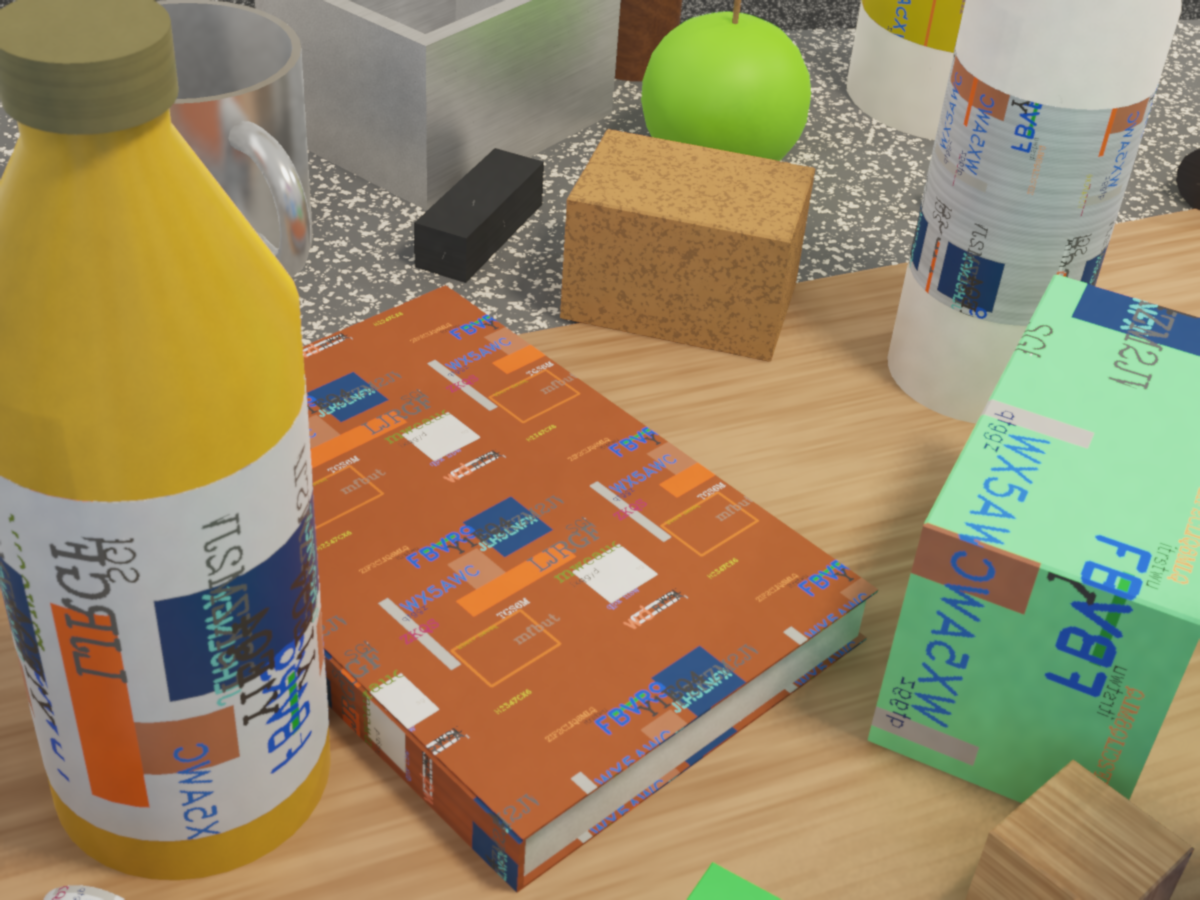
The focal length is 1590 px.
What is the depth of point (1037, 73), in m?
0.448
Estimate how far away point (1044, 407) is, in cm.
40.3
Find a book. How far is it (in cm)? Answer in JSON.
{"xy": [539, 584], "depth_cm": 42.4}
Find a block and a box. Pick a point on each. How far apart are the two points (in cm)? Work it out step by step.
Block: pixel (478, 215), depth ≈ 57.1 cm
Box: pixel (685, 243), depth ≈ 52.3 cm
Offset in the image plane ≈ 7.4 cm
Depth offset = 57.1 - 52.3 = 4.8 cm
Distance = √(offset in the image plane² + depth offset²) = √(7.4² + 4.8²) = 8.8 cm
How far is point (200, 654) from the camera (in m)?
0.325
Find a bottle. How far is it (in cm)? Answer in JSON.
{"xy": [150, 464], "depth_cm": 29.1}
